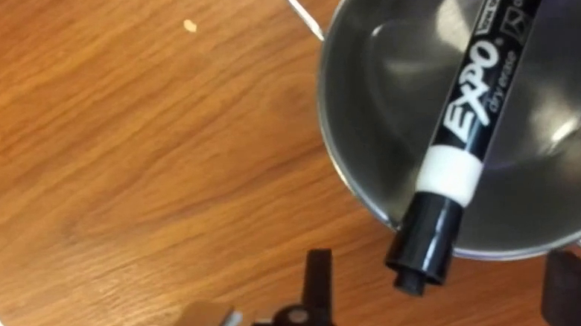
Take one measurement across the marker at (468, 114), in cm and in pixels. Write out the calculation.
Physical span: about 1.6 cm
Edge pixels: (444, 106), (497, 125)
Span in the image = sqrt((497 - 444)^2 + (125 - 106)^2) = 56 px
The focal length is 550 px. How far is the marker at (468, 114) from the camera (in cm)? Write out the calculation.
Depth = focal length * physical span / span in the image = 550 * 1.6 / 56 = 15.7 cm
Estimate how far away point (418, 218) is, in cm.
15.5
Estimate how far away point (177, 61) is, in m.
0.235
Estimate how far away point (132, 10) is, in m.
0.230
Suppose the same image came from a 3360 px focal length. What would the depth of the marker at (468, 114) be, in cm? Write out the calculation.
Depth = focal length * physical span / span in the image = 3360 * 1.6 / 56 = 96.0 cm
